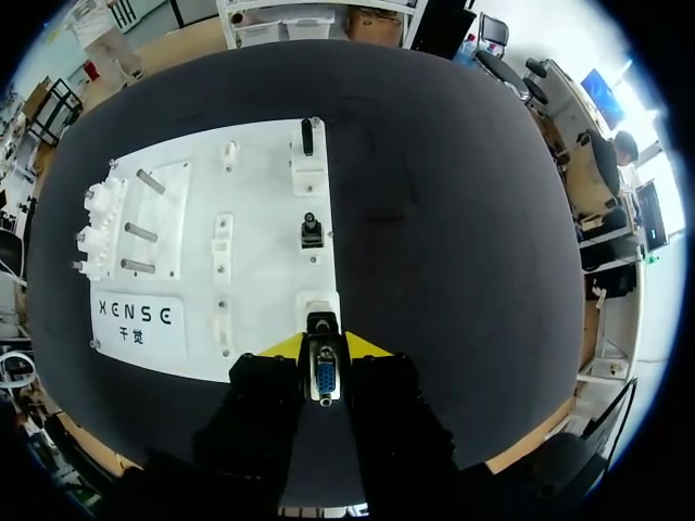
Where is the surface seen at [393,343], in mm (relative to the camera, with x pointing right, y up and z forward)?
(52, -79, 187)

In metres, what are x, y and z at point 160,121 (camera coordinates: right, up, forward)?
(-0.240, 0.183, 0.207)

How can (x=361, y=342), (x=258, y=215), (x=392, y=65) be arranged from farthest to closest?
1. (x=392, y=65)
2. (x=258, y=215)
3. (x=361, y=342)

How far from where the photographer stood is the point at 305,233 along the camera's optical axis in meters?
0.17

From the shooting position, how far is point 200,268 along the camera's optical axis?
6.90 inches

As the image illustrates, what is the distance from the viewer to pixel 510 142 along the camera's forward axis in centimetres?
25.1

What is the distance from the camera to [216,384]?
0.532 ft

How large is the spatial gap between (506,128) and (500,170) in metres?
0.12

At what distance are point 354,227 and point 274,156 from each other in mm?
102

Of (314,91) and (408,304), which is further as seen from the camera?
(314,91)

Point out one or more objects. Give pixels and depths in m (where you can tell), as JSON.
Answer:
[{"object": "white board", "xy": [261, 217], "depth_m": 0.188}, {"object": "matching socket", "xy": [316, 307]}, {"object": "multi-pin plug", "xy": [323, 376], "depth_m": 0.094}]

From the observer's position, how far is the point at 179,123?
0.682ft

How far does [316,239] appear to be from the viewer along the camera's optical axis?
0.17 meters

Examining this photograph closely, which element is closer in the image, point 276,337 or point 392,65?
point 276,337

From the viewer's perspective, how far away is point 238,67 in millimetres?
233

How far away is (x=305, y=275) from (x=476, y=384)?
0.22 m

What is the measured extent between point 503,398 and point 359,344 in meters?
0.26

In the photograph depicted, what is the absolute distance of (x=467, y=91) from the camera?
26.4 centimetres
